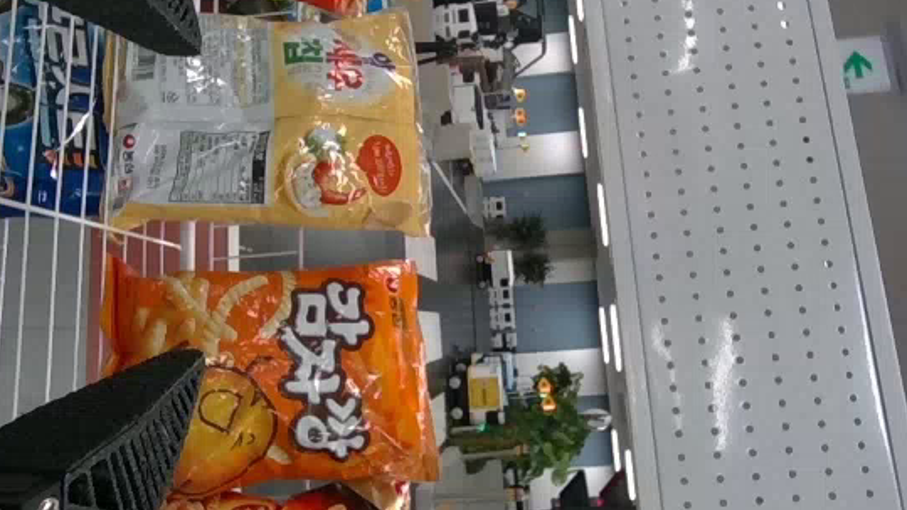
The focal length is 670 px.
Quick check: width of the yellow bag? Roughly 5.9 in.
What would a ruler say the yellow bag is, lengthwise? Roughly 8.4 in.
How far do you reckon the white perforated panel at (734, 204) is from the yellow bag at (273, 128)? Roughly 13.5 in.
Camera distance of the white perforated panel? Roughly 19.6 in.
What distance is the yellow bag from the camera at? Roughly 18.5 in.
